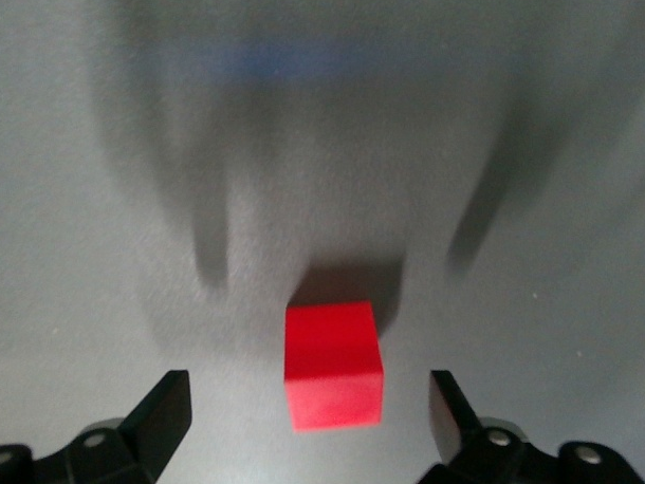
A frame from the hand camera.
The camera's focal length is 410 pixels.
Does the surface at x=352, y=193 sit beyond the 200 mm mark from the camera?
No

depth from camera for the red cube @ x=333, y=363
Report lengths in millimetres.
147

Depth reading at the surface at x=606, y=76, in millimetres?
117

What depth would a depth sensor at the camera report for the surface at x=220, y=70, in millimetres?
112

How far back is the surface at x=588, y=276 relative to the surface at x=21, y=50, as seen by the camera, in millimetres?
61

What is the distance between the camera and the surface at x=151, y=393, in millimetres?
134

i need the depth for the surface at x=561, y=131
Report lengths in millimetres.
128

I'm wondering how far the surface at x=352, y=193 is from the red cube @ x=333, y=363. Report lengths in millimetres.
61

